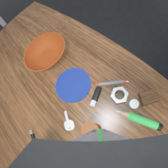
Q1. Calculate the distance from the plug located at (95,96) to the marker located at (141,120).
[1] 21.1 cm
[2] 12.7 cm
[3] 35.1 cm
A1. [2]

Q2. Of the marker located at (141,120) and the plug located at (95,96), which one is farther from the camera?
[1] the plug
[2] the marker
A2. [1]

Q3. Can you estimate how far the key located at (68,123) is from the cylinder located at (89,127)?
[1] 9.4 cm
[2] 2.0 cm
[3] 4.4 cm
[4] 0.9 cm
A3. [1]

Q4. Tell me the distance from the camera to the block located at (148,97).
[1] 27.5 cm
[2] 54.6 cm
[3] 13.8 cm
A4. [1]

Q5. Looking at this photo, would you say the cylinder located at (89,127) is nearer to the camera than the pen located at (110,83)?
[1] No
[2] Yes
A5. [2]

Q6. How far away does the nut located at (119,90) sit from the point where this was shot?
[1] 57.4 cm
[2] 30.7 cm
[3] 16.4 cm
A6. [2]

Q7. The key located at (68,123) — depth?
[1] 50.5 cm
[2] 31.4 cm
A7. [2]

Q8. Let me know the depth of the coin located at (134,103).
[1] 85.1 cm
[2] 29.7 cm
[3] 50.3 cm
A8. [2]

